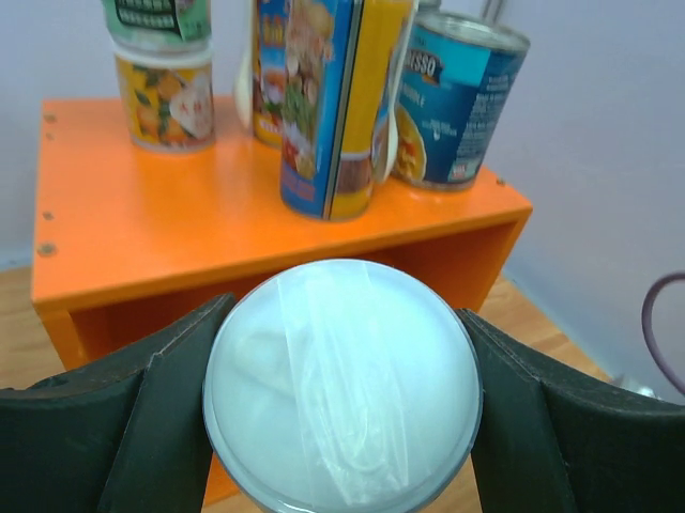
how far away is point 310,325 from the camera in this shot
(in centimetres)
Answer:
11.8 centimetres
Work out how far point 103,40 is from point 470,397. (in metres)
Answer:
0.655 metres
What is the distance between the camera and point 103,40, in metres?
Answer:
0.547 metres
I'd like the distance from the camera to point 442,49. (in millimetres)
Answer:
271 millimetres
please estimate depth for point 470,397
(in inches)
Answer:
4.2 inches
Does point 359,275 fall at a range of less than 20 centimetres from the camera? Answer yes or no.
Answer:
yes
